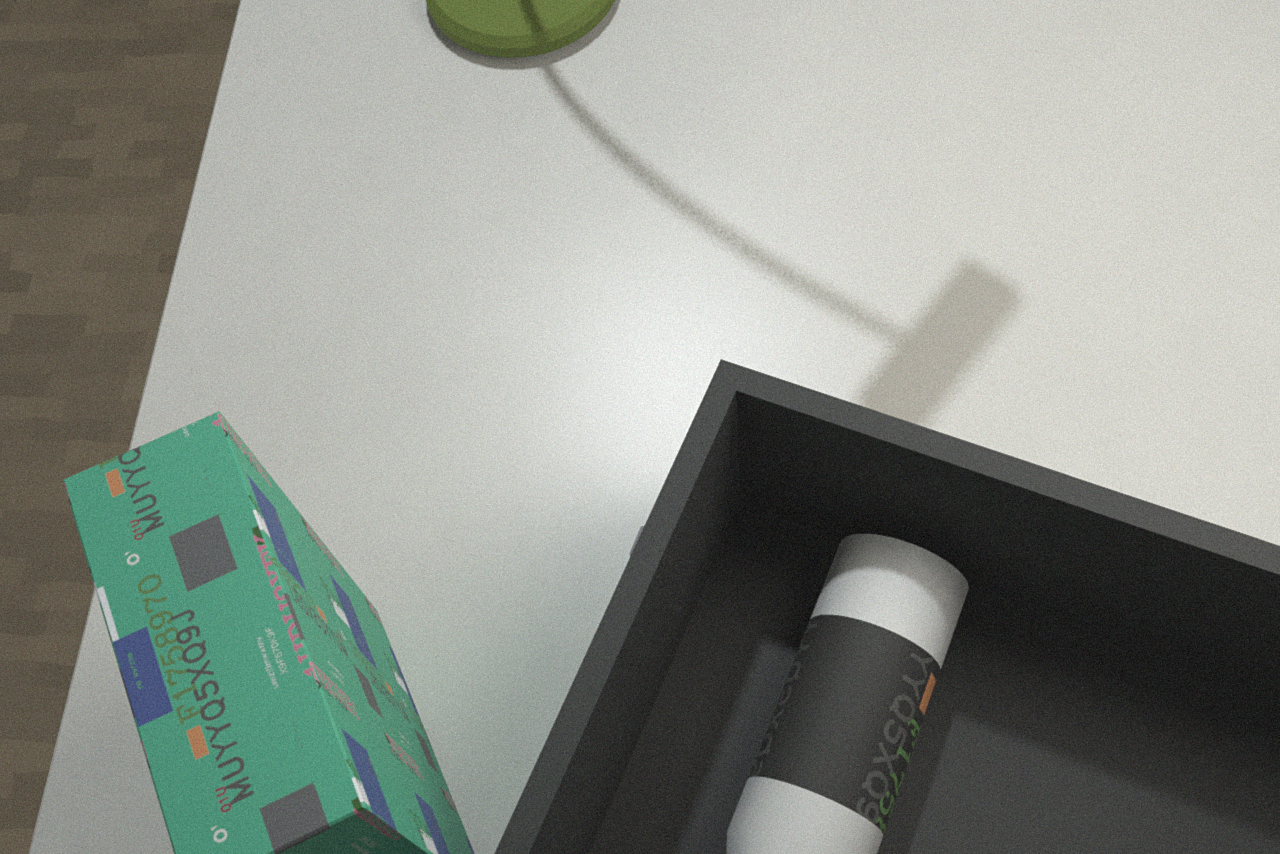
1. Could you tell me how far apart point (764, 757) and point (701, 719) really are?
6.1 centimeters
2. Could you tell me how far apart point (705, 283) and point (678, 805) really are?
27.5 centimeters
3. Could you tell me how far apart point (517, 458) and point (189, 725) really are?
29.1 centimeters
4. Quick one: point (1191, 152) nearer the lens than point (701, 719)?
no
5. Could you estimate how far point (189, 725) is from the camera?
41.7 centimeters
